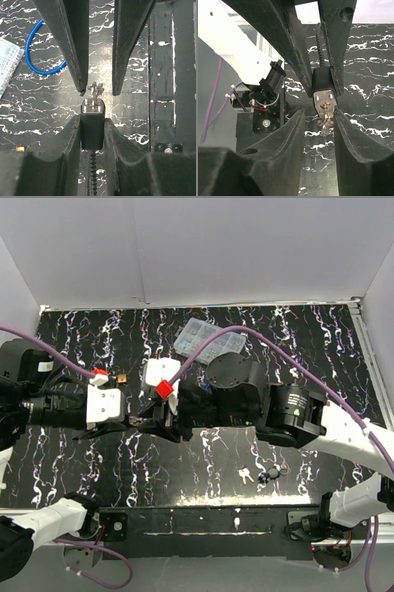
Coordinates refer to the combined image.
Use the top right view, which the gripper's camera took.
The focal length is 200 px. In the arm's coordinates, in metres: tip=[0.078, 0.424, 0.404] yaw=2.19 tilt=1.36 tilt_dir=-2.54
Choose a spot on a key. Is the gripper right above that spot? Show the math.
Key: at (325, 118)
Going straight down, the gripper lands at: (317, 116)
Offset right in the picture: about 0.007 m
Offset up in the picture: about 0.000 m
Picture right, in the arm's axes = (cos(yaw), sin(yaw)) = (cos(2.19), sin(2.19)) = (-0.580, 0.814)
Picture up, in the arm's axes = (-sin(yaw), cos(yaw)) = (-0.814, -0.580)
Move = offset right * picture right + offset up * picture up = 0.007 * (-0.580, 0.814) + 0.000 * (-0.814, -0.580) = (-0.004, 0.006) m
New position = tip + move = (0.078, 0.424) + (-0.004, 0.006) = (0.074, 0.430) m
Distance to move = sqrt((-0.004)^2 + 0.006^2) = 0.007 m
Lined up (within 0.02 m)? 0.007 < 0.02, so yes
